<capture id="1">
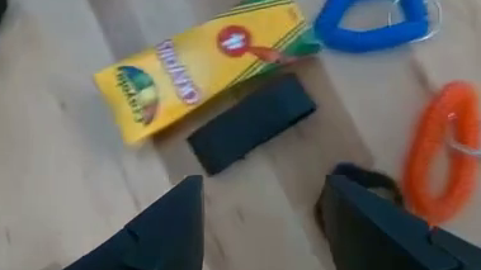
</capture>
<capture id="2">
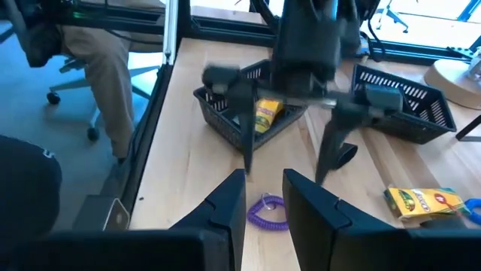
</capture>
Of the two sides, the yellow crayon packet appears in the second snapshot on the right.
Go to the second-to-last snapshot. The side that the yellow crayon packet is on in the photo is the left.
